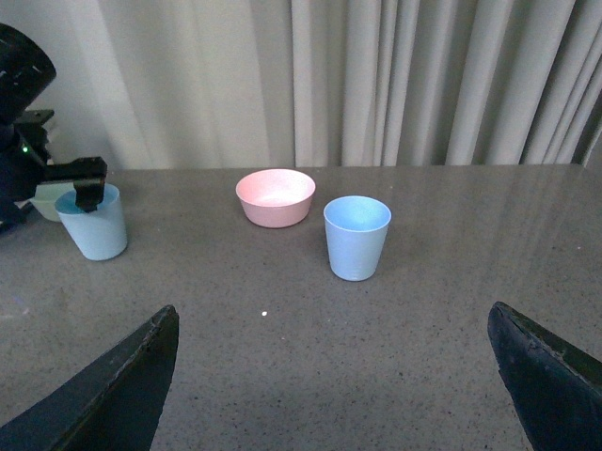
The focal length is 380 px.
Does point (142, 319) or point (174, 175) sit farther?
point (174, 175)

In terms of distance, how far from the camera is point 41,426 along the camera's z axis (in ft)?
0.20

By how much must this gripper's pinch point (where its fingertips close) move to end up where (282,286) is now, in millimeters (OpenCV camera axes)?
(-30, 45, 351)

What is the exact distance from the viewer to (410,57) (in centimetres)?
61.0

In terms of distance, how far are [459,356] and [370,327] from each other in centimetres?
9.0

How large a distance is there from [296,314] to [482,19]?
21.86 inches

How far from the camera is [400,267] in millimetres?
479

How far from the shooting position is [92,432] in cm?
6.4

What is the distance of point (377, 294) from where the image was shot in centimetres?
43.7

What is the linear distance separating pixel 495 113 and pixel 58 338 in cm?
77.4

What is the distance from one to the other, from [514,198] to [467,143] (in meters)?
0.15

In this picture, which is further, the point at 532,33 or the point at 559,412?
the point at 532,33

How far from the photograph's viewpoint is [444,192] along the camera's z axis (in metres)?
0.66

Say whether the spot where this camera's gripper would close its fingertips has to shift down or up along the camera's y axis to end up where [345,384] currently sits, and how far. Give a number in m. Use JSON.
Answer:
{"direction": "down", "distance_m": 0.118}

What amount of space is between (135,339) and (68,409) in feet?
0.07

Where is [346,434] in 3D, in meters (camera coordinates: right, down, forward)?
(0.037, 0.165, 0.300)

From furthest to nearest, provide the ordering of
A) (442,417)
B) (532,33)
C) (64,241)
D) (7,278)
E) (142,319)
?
(532,33) > (64,241) > (7,278) > (142,319) > (442,417)

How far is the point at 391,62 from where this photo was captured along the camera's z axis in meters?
0.62

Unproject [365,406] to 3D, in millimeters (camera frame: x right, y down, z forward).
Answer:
(55, 152, 321)

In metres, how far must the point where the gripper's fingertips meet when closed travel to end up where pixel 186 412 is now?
0.28

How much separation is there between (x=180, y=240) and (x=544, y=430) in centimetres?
50.9

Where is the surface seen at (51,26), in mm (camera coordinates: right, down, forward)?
(-408, -332, 605)

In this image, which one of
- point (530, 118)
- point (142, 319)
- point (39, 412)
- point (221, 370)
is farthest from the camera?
point (530, 118)

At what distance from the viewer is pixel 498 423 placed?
30.7 cm

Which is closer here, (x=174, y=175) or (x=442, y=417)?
(x=442, y=417)

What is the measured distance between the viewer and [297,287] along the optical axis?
450 mm

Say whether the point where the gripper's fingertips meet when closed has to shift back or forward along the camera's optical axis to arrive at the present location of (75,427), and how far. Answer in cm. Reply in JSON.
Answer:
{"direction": "back", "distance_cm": 4.0}
